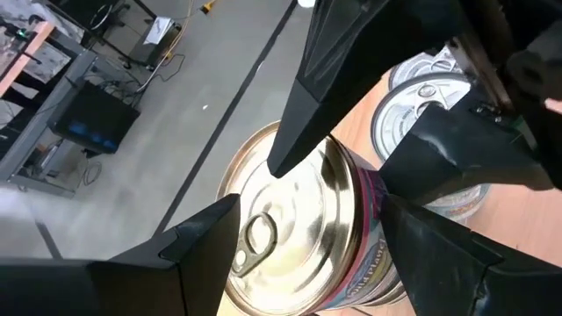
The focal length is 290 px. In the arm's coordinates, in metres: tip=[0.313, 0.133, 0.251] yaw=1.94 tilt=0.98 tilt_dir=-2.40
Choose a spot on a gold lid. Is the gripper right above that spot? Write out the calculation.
Gold lid: at (290, 275)
Spot straight below the gripper: (316, 214)
Error right in the image ~ -0.016 m
Error up in the image ~ -0.021 m
Image right, in the arm's axes = (cos(yaw), sin(yaw)) = (cos(1.94), sin(1.94)) = (-0.361, 0.933)
Image up, in the arm's axes = (-sin(yaw), cos(yaw)) = (-0.933, -0.361)
Move = error right * image right + error up * image up = -0.016 * (-0.361, 0.933) + (-0.021) * (-0.933, -0.361) = (0.025, -0.007) m
Target = tip + move = (0.313, 0.133) + (0.025, -0.007) = (0.338, 0.126) m
Distance to move = sqrt(0.025**2 + (-0.007)**2) = 0.026 m
Lined up (within 0.02 m)? 0.026 >= 0.02, so no
